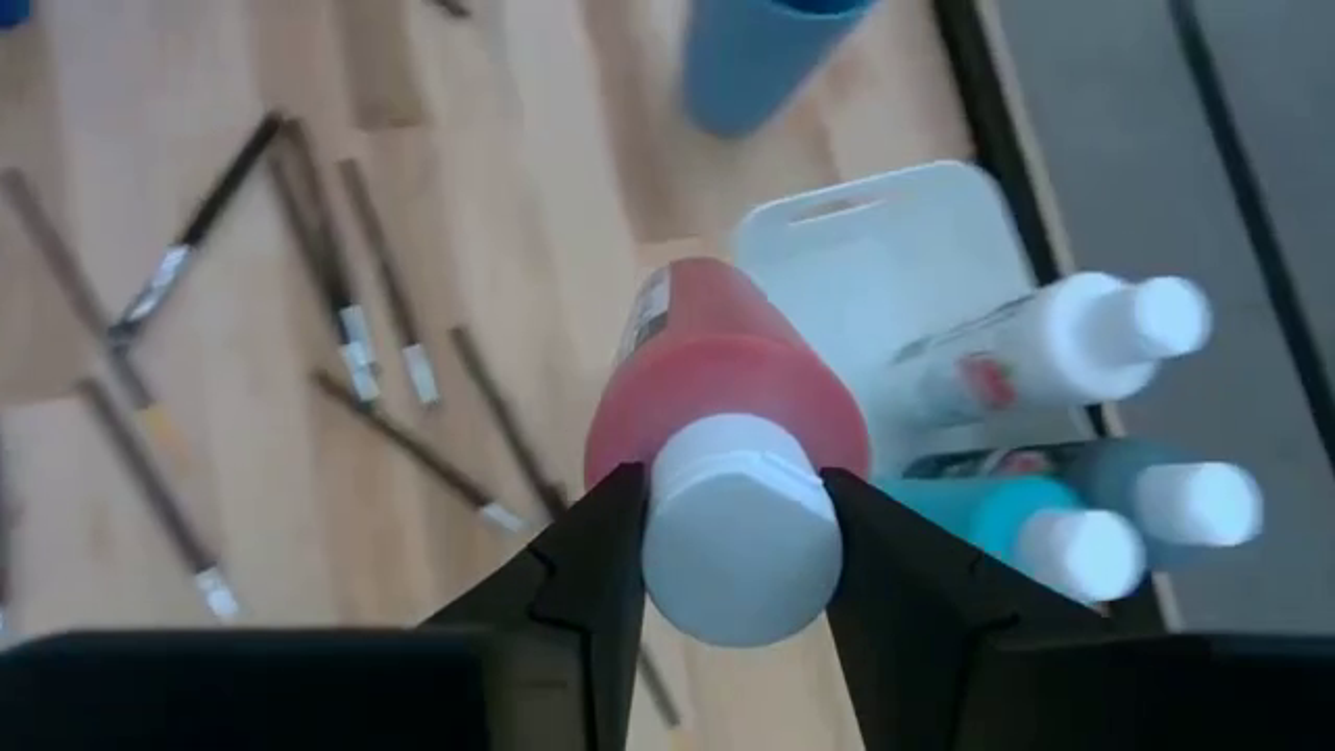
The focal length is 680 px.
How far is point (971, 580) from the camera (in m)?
0.07
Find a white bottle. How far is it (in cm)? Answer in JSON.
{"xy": [1069, 347], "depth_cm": 24.8}
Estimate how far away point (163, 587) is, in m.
0.30
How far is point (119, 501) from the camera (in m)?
0.30
